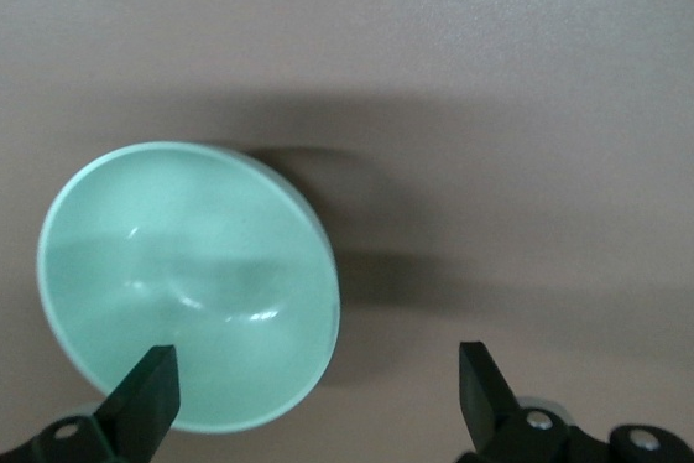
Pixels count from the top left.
Input: is the green bowl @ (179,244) on the gripper's right side
Answer yes or no.
Output: no
Input: Tool tip moves 9 inches along its heading. Still short of the green bowl afterwards? Answer yes or no.
Output: no
